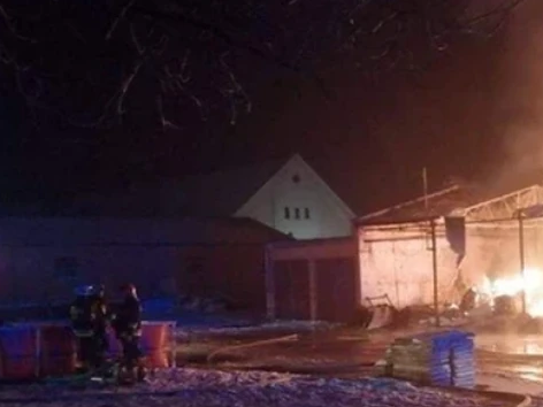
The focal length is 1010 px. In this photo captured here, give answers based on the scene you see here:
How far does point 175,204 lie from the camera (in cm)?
5439

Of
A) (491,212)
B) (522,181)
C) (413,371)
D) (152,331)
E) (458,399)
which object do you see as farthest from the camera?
(522,181)

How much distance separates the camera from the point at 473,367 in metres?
14.7

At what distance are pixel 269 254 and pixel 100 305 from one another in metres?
20.2

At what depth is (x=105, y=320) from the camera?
54.9 feet

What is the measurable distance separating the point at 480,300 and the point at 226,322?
8805 mm

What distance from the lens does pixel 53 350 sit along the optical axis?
17.4m

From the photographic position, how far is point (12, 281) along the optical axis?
39.9 meters

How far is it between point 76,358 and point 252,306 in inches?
945

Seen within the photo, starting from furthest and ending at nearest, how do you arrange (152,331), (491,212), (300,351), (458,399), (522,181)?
(522,181), (491,212), (300,351), (152,331), (458,399)

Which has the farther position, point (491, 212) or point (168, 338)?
point (491, 212)

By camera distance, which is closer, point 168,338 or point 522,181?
point 168,338

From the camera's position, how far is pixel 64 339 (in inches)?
686

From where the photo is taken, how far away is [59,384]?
1637 cm

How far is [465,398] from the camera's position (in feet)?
41.2

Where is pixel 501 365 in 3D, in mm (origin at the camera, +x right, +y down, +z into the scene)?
(4194, 2960, 18010)

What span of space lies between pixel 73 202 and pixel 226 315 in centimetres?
1906

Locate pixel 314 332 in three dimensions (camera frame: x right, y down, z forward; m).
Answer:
(1.24, 3.74, 28.97)

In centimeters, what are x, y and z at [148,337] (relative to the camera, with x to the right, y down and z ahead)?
(-215, 237, 1797)

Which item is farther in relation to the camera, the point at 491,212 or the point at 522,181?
the point at 522,181

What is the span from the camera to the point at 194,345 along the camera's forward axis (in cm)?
2562

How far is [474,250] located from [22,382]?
21.6 m

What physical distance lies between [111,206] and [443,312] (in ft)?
84.0
